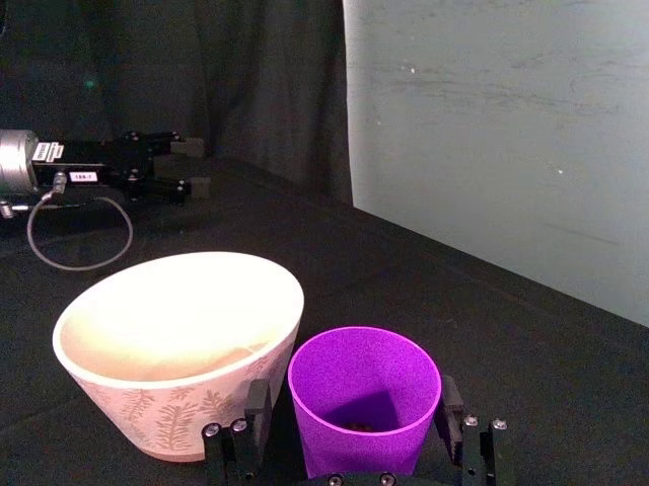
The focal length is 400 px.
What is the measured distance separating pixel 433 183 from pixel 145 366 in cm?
68.3

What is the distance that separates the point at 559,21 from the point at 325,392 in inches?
25.41

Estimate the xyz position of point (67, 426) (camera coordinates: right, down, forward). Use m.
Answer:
(-0.154, 0.110, 0.238)

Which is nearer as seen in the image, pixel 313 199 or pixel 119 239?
pixel 119 239

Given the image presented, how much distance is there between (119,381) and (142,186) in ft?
0.785

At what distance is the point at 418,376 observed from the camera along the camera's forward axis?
0.158m

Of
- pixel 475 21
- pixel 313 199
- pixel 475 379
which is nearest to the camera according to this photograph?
pixel 475 379

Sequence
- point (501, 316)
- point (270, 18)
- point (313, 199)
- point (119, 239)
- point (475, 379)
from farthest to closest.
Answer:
point (270, 18), point (313, 199), point (119, 239), point (501, 316), point (475, 379)

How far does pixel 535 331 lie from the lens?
321 millimetres

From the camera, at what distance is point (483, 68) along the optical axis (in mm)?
671

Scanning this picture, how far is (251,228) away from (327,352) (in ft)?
1.227

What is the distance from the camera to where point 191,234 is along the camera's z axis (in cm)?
50.6

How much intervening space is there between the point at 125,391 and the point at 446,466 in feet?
0.561

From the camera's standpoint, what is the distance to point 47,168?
0.347 meters

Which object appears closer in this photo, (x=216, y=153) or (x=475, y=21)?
(x=475, y=21)

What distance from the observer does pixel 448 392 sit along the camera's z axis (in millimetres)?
147

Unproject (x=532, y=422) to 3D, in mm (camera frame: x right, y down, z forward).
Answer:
(129, 111, 244)

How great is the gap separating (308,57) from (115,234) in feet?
1.893

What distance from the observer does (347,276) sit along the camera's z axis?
1.328ft

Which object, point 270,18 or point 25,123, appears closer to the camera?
point 25,123

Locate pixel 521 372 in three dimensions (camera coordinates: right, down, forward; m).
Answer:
(0.141, 0.091, 0.282)

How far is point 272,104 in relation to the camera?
898 millimetres

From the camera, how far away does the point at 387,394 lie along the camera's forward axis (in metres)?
0.169
